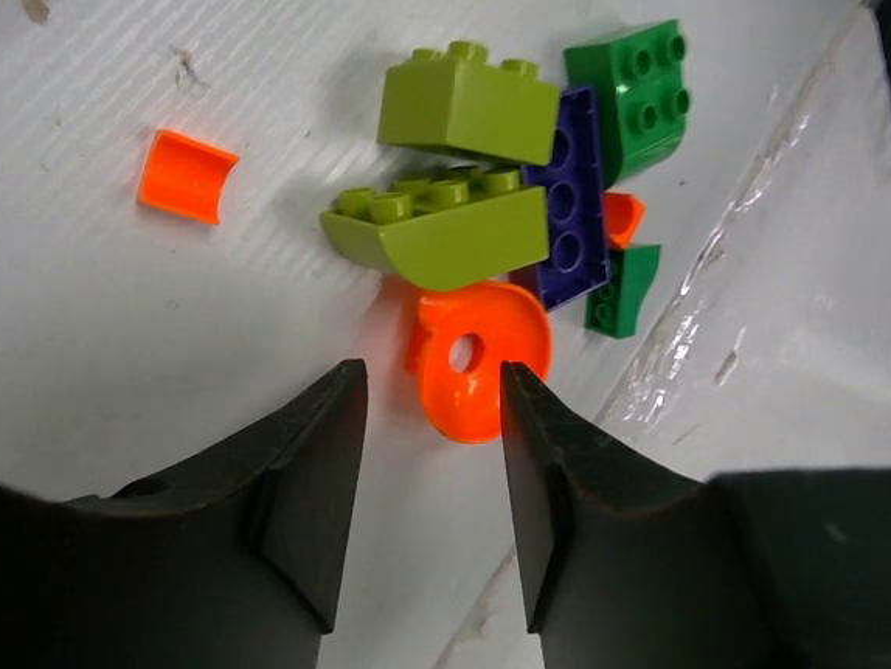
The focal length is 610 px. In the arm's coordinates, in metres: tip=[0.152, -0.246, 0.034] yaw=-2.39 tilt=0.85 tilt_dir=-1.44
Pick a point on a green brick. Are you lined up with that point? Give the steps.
Green brick: at (457, 104)
Going straight down, the gripper lands at: (379, 346)
Gap right in the image ≈ 0.004 m
Gap up in the image ≈ 0.062 m
Image right, in the arm's axes = (cos(yaw), sin(yaw)) = (cos(-2.39), sin(-2.39)) = (-0.731, -0.683)
Image up, in the arm's axes = (-sin(yaw), cos(yaw)) = (0.683, -0.731)
Move = gap right × image right + gap up × image up = 0.004 × (-0.731, -0.683) + 0.062 × (0.683, -0.731) = (0.039, -0.048) m
Goal = tip + move = (0.152, -0.246) + (0.039, -0.048) = (0.191, -0.294) m
Distance to move = √(0.039² + (-0.048)²) = 0.062 m
Lined up (within 0.02 m)? 0.062 ≥ 0.02, so no
